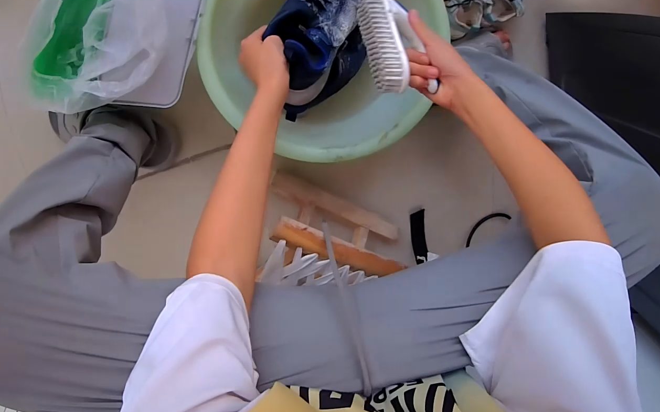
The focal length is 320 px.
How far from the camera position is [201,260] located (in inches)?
11.01

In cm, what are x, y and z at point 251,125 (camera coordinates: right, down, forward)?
(-8.7, -8.8, 34.0)

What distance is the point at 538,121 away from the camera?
33.4cm

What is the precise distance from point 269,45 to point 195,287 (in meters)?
0.293

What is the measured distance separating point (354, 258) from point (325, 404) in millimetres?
235

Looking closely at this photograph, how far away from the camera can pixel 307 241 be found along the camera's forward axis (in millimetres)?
400

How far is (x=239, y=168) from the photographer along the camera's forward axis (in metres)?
0.323

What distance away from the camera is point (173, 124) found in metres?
0.481

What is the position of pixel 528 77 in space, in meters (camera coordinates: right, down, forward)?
(0.292, -0.188, 0.382)

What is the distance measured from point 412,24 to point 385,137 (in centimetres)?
18.3

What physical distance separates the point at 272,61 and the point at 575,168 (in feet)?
1.250

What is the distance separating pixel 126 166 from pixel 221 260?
8.69 inches

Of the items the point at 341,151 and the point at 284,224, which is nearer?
the point at 284,224

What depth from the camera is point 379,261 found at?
1.413ft

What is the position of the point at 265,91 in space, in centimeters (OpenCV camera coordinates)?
(-7.5, -13.3, 35.2)

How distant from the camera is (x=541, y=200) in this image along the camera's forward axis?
0.738 ft

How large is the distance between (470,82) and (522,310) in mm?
224

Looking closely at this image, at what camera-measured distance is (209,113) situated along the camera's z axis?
50.5 cm

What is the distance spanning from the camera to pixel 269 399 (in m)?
0.175
